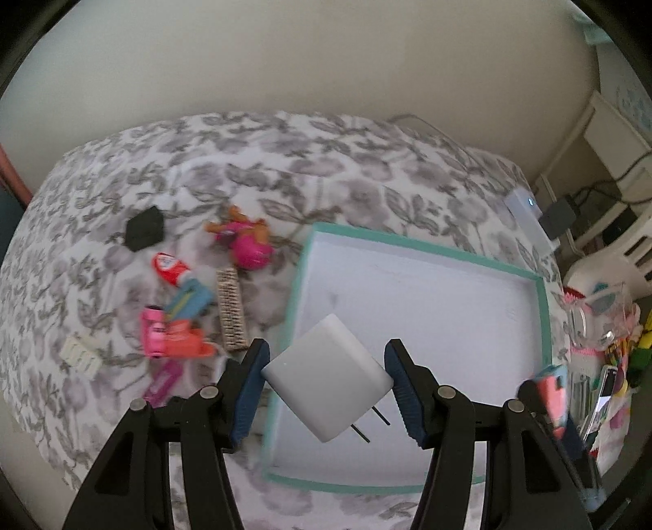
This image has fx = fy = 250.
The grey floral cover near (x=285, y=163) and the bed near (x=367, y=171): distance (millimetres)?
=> Approx. 111 mm.
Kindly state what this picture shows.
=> The picture shows a gripper holding a white power adapter over a teal-edged white panel on a floral cloth, with small colourful objects scattered nearby.
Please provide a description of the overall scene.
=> Two dark gripper jaws hold a white power adapter with two prongs above a white, teal-rimmed panel resting on a grey and white floral cloth. Several small, colourful objects, including toy-like items in pink, orange and blue, lie to the left of the panel. A plain pale surface is visible in the background, and assorted items and white furniture appear on the right.
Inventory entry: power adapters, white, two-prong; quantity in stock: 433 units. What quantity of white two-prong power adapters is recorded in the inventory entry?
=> 433 units
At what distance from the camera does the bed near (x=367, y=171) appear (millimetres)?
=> Approx. 312 mm.
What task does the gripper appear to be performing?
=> The gripper appears to be moving a white plug-in power adapter above a whiteboard-like panel.
